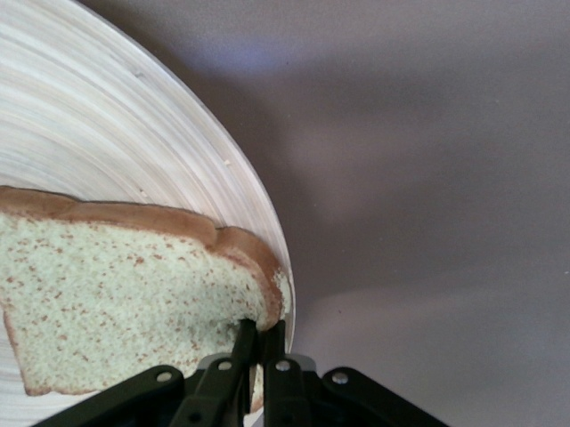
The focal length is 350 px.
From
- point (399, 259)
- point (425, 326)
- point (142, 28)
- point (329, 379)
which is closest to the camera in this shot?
point (329, 379)

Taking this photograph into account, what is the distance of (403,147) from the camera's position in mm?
178

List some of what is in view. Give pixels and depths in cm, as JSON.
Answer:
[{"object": "plate", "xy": [117, 133], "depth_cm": 14.0}, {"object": "bread", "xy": [117, 294], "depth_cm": 15.6}]

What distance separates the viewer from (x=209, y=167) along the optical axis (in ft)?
0.47

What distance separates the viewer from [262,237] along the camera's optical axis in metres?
0.15

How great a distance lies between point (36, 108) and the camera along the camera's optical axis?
138 mm

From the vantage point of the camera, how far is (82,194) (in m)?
0.15

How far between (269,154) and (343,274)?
0.09m

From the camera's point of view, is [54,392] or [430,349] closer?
[54,392]

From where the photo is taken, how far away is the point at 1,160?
0.15m

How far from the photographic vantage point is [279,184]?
7.12 inches

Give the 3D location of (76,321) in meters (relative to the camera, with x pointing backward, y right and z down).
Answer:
(-0.163, -0.101, 0.051)

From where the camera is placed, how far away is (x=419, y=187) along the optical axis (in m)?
0.19

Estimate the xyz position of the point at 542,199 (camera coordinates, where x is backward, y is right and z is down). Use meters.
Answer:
(-0.195, 0.146, -0.009)

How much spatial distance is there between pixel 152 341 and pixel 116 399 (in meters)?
0.07

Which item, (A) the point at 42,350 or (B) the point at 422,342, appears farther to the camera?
(B) the point at 422,342

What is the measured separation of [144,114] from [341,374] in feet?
0.39

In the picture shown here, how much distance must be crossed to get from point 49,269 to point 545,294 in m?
0.28
